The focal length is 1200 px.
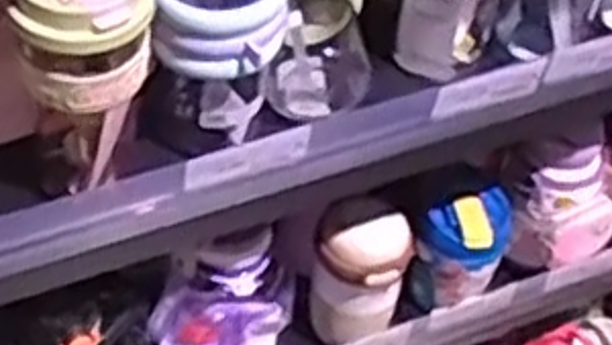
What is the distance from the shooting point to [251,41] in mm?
770

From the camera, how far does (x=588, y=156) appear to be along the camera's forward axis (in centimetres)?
113.8

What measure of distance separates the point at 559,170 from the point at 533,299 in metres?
0.139

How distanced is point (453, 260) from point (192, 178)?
1.202 feet

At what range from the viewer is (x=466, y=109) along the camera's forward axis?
899mm

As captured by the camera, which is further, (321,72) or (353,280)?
(353,280)

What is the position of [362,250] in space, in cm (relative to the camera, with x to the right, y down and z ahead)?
(4.8, 6.6, 103.8)

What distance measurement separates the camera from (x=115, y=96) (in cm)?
73.2

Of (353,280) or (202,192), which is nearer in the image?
(202,192)

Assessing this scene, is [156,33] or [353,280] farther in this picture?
[353,280]

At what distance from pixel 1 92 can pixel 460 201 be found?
0.481m

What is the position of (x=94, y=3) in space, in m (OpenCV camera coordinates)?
(-0.123, -0.099, 0.691)

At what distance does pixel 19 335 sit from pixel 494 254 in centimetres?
43.6

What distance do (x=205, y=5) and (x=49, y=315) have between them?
0.990 feet

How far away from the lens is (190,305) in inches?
40.71

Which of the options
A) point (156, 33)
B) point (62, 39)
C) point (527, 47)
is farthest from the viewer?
point (527, 47)

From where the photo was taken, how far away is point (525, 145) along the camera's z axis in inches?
43.87

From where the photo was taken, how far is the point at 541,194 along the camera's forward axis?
3.772 ft

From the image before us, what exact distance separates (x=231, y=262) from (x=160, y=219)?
165 millimetres

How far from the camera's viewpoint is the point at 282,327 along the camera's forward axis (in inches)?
43.55

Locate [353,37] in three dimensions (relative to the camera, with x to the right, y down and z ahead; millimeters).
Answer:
(35, -99, 884)

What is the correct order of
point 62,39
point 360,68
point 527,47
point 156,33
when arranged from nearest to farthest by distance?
1. point 62,39
2. point 156,33
3. point 360,68
4. point 527,47

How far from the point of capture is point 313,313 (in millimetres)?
1121
